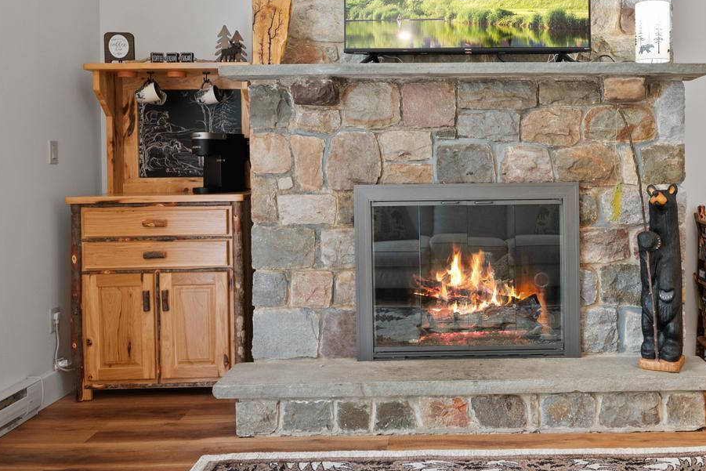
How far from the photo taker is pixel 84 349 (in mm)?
3635

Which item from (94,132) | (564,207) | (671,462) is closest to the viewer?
(671,462)

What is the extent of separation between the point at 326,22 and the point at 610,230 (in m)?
1.52

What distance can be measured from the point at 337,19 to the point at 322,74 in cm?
39

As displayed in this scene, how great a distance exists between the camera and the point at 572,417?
283 cm

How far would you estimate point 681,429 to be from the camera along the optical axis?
9.13ft

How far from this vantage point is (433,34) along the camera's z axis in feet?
10.1

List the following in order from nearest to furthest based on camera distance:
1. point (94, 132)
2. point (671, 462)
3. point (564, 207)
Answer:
point (671, 462) < point (564, 207) < point (94, 132)

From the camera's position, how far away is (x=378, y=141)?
122 inches

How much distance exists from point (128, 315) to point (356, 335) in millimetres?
1103

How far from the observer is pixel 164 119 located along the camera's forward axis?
4.02m

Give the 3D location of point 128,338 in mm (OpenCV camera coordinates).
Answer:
(-991, 450, 3590)

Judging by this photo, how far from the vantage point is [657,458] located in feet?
8.26

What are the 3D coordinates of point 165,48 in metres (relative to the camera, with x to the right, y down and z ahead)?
(-0.97, -1.01, 4.01)

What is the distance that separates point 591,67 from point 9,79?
241 centimetres

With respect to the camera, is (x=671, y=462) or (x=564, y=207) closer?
(x=671, y=462)

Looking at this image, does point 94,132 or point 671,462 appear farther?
point 94,132

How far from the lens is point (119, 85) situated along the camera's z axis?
3992 mm

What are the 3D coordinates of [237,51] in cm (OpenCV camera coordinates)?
(-53, -89, 355)

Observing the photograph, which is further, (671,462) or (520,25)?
(520,25)

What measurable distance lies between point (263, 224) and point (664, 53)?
183 centimetres

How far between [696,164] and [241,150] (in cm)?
239

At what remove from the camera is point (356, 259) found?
3.13 meters
